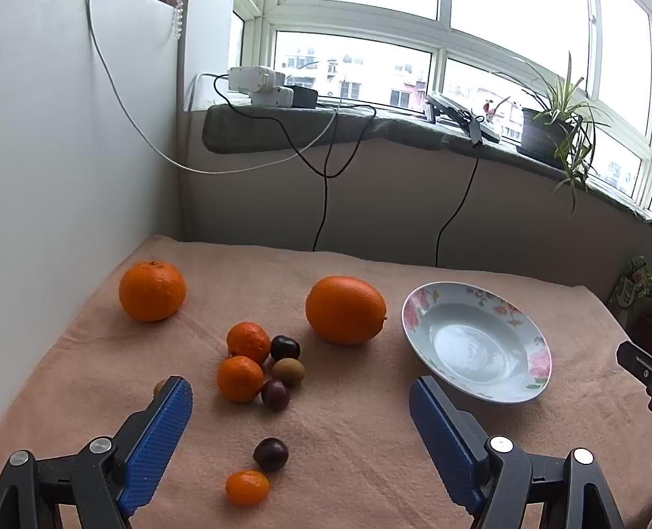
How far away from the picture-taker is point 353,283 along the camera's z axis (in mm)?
292

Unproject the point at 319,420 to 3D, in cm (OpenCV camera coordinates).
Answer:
(-0.4, 11.8, 22.2)

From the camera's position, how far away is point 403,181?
0.534 meters

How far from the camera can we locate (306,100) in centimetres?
53.6

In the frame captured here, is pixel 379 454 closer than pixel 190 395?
No

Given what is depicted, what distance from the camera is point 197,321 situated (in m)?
0.303

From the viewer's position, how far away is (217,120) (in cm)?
48.1

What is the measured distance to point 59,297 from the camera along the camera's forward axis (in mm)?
238

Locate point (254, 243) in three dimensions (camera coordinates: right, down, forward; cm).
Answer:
(-13.5, -4.0, 59.1)

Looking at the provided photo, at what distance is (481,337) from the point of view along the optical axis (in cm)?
32.7

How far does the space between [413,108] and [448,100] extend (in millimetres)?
401

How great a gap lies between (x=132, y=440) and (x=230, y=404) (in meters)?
0.173

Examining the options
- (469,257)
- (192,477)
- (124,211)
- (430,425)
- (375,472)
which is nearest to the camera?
(430,425)

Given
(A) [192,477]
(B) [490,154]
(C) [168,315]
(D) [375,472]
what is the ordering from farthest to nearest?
(B) [490,154]
(C) [168,315]
(D) [375,472]
(A) [192,477]

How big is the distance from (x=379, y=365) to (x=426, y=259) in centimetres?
36.6

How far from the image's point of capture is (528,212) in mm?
562

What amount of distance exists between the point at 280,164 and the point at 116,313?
35.4cm

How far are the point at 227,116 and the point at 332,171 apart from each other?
20.2 cm

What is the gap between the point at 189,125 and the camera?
490 mm

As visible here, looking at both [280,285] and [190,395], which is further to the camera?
[280,285]

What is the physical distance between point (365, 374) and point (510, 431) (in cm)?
14.9

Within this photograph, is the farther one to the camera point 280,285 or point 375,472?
point 280,285

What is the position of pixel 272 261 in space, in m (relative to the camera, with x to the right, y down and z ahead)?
(-0.069, -0.004, 0.415)
